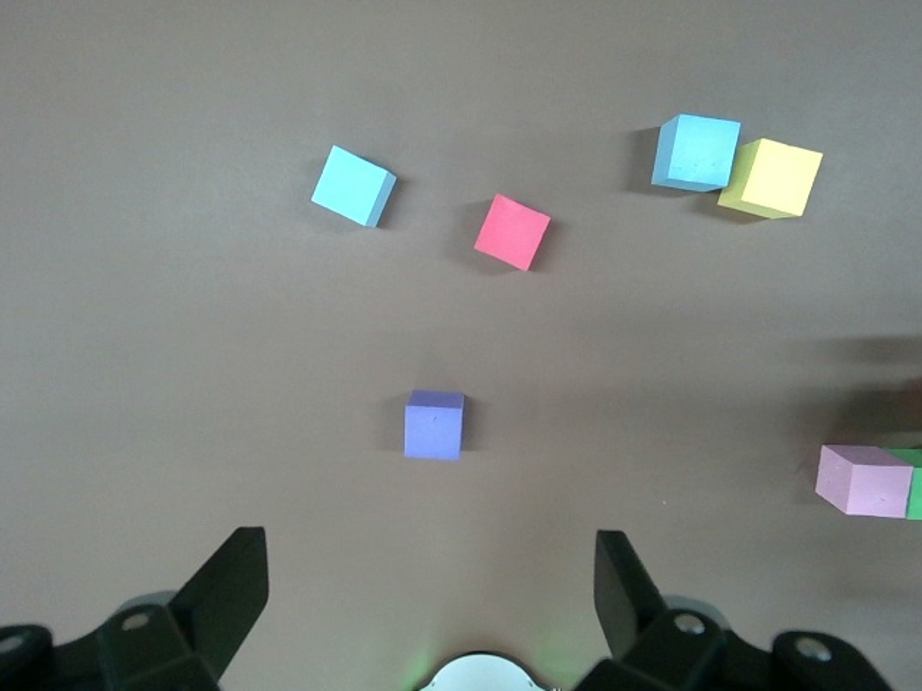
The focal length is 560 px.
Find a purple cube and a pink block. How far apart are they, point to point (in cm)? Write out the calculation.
Purple cube: at (434, 416), depth ≈ 60.1 cm
Pink block: at (513, 229), depth ≈ 55.8 cm
Difference in the image plane ≈ 20.9 cm
Depth difference = 60.1 − 55.8 = 4.3 cm
Distance = √(difference in the image plane² + depth difference²) = √(20.9² + 4.3²) = 21.3 cm
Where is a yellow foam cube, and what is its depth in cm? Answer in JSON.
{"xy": [772, 176], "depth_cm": 53.8}
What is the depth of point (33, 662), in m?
0.10
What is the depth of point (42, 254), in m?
0.64
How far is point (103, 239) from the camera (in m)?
0.64
